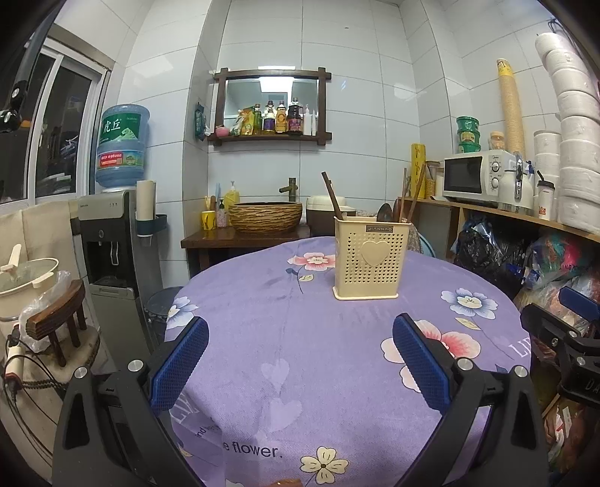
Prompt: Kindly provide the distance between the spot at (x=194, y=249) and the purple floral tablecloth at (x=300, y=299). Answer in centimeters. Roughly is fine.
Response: approx 82 centimeters

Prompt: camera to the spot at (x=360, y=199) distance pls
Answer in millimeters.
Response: It's about 1456 millimeters away.

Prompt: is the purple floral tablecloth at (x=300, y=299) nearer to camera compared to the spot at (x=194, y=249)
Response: Yes.

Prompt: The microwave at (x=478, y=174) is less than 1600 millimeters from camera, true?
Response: Yes.

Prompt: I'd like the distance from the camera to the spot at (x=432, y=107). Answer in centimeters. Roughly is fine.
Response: Roughly 115 centimeters.

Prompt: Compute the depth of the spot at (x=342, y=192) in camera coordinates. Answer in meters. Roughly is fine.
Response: Approximately 1.43 meters.

